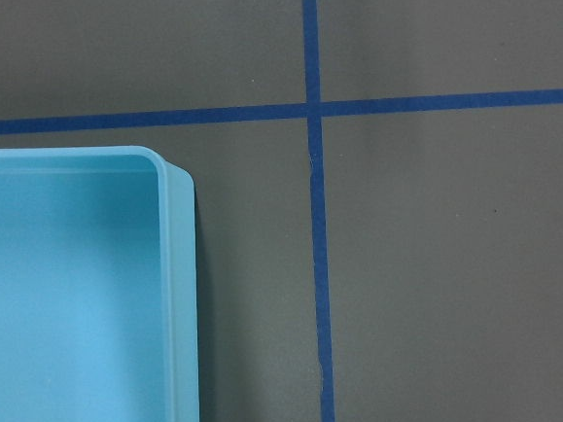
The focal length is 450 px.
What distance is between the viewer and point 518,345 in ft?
1.089

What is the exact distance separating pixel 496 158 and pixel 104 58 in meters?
0.292

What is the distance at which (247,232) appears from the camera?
1.085ft

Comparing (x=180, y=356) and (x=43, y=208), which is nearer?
(x=180, y=356)

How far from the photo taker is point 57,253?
331mm

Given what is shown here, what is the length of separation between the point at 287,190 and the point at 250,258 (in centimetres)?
5.7

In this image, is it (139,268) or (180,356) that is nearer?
(180,356)

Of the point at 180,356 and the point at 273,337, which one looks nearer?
the point at 180,356

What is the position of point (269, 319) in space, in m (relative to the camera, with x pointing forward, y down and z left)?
(0.335, 0.081, 0.009)

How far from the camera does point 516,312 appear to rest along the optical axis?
1.084 feet

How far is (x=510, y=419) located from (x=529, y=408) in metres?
0.016

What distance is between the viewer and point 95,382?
33.6cm

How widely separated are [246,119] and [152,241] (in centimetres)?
11.3

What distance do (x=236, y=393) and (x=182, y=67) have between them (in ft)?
0.801

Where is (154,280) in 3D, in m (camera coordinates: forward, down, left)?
(0.331, 0.051, 0.094)

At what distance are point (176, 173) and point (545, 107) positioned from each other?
0.864 feet

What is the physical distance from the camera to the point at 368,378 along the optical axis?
336 mm

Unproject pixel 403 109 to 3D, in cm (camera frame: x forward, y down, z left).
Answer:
(32.2, -7.3, -8.8)

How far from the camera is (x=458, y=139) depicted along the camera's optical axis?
322 millimetres

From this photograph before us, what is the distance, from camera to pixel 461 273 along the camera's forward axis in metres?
0.329

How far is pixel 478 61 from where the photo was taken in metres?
0.318
